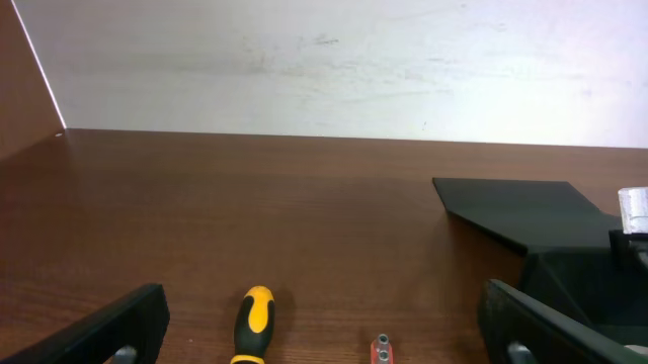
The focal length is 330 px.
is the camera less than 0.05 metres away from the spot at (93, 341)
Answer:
Nope.
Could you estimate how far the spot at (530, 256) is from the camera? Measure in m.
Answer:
0.245 metres.
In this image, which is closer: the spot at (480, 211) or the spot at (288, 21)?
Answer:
The spot at (480, 211).
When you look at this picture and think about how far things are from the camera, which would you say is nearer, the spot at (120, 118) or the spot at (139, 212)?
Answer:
The spot at (139, 212).
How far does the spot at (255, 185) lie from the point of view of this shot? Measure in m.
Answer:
0.473 metres.
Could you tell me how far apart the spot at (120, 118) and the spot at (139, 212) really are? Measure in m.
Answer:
0.313 metres.
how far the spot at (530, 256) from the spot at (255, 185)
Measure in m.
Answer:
0.345 metres.
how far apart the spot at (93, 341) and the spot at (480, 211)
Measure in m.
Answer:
0.438 metres.
